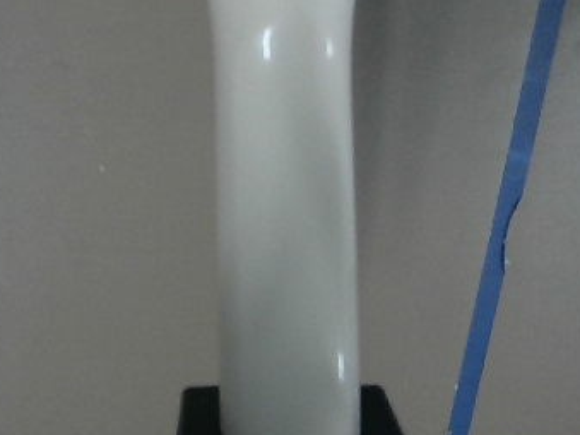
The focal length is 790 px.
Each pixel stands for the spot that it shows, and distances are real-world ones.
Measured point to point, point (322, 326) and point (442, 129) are 0.17 metres apart.
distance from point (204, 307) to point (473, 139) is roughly 0.12 metres
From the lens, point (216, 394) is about 0.16 metres away.
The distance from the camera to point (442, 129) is 0.29 metres.
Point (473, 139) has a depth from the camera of 0.29 metres.
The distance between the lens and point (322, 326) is 0.13 metres.
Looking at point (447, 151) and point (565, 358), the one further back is point (565, 358).
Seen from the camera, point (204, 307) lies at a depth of 0.29 metres.
